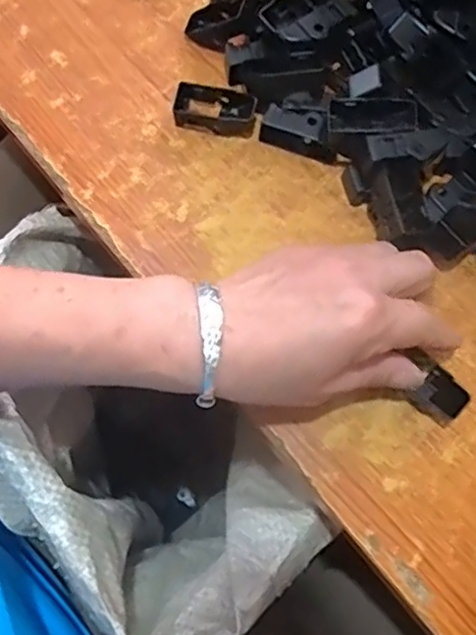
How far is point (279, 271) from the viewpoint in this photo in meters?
0.302

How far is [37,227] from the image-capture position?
1.375 ft

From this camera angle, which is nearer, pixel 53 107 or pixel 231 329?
pixel 231 329

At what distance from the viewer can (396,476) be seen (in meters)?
0.346

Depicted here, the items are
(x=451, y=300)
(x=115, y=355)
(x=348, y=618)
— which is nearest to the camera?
(x=115, y=355)

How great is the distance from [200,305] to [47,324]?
7.1 cm

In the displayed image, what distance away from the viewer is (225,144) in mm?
389

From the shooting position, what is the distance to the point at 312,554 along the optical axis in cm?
39.3

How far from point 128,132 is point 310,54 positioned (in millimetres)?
123

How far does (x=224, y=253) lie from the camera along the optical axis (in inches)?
14.69

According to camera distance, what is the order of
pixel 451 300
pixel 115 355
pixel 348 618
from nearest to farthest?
pixel 115 355 → pixel 451 300 → pixel 348 618

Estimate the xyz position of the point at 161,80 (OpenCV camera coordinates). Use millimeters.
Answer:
(-50, -155, 397)

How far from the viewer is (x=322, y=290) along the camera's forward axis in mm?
289

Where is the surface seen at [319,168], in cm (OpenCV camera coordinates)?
(5.1, -9.5, 39.1)

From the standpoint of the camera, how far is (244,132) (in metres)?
0.392

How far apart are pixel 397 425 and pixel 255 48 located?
0.800 ft

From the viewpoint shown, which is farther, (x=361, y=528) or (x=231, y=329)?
(x=361, y=528)

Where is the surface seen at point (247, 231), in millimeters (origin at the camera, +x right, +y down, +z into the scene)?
(6, -53, 376)

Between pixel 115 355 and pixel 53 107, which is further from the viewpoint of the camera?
pixel 53 107

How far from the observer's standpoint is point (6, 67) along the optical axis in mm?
394

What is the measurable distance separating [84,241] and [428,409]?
0.260 m

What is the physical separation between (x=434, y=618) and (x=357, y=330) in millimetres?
162
